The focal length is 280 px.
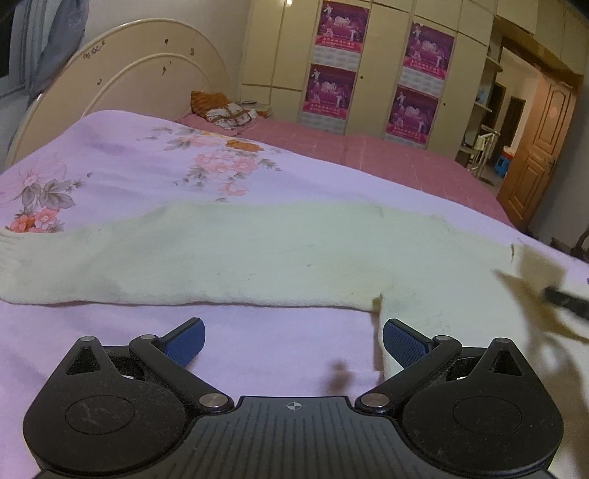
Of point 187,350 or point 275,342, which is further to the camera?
point 275,342

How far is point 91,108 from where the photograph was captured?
2.341 ft

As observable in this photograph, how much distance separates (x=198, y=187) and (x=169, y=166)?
0.205 ft

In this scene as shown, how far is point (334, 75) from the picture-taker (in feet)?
6.282

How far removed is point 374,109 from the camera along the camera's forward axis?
6.697 feet

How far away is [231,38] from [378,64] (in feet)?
3.845

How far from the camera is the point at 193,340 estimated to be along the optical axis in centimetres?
12.4

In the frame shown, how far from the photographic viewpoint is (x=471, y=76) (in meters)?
1.632

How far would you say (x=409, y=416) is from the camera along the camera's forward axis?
0.175ft

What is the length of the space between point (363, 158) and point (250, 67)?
1.481 metres

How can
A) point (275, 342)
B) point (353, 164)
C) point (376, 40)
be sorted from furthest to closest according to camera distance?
point (376, 40) → point (353, 164) → point (275, 342)

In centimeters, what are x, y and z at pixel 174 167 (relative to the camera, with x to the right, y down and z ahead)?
(-15.1, -11.1, 31.1)

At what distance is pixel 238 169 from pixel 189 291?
0.190 metres

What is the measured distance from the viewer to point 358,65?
181.7cm

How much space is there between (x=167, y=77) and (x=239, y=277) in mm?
1382

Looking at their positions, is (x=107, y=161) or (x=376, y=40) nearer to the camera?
(x=107, y=161)

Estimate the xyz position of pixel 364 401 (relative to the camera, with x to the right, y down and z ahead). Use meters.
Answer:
(0.017, 0.037, 0.062)

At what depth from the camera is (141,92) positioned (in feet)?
3.081

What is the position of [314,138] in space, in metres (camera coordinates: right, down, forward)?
(0.118, -0.727, 1.610)

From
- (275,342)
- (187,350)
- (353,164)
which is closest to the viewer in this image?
(187,350)

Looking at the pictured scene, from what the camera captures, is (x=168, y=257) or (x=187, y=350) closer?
(x=187, y=350)

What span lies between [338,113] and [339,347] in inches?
92.20

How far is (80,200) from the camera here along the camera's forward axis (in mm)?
240
